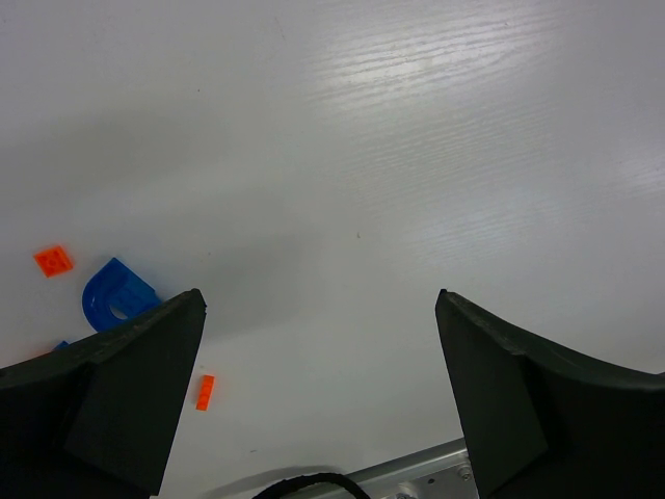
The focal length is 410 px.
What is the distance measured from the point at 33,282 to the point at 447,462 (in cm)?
34.6

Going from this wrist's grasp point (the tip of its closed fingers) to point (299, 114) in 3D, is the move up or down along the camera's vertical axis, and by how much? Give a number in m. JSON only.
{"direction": "up", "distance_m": 0.101}

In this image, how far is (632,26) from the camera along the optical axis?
0.26 m

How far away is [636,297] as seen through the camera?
13.21 inches

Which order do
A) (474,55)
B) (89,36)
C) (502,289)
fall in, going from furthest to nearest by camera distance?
(502,289), (474,55), (89,36)

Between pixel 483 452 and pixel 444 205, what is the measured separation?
0.20 m

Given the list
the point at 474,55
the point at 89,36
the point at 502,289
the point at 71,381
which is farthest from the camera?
the point at 502,289

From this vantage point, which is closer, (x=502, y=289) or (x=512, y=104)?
(x=512, y=104)

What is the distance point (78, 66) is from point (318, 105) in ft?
0.44

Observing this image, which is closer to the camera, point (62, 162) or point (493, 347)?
point (493, 347)

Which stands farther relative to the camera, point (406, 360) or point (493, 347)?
point (406, 360)

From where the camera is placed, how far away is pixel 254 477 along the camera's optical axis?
1.085ft

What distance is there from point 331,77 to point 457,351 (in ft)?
0.60

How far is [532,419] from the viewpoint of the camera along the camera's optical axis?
7.7 cm

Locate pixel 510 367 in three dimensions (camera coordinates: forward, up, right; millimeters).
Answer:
(87, -25, 37)

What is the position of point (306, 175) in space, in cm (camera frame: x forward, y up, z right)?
(25.9, 4.8, -1.9)

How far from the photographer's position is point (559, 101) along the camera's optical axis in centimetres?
27.1

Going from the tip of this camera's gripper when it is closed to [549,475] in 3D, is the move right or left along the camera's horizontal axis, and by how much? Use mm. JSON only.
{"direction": "right", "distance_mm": 46}

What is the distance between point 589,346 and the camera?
0.34 metres

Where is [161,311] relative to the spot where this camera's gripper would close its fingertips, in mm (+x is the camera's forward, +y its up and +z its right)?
(-28, 0, -45)

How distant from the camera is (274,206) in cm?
26.2

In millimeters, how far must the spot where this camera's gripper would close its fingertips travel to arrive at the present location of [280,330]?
151

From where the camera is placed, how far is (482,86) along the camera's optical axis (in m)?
0.26

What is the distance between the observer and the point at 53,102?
223 millimetres

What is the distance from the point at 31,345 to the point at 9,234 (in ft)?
0.25

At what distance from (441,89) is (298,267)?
0.15 m

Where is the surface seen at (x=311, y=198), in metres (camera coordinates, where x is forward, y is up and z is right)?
(0.265, 0.034, -0.016)
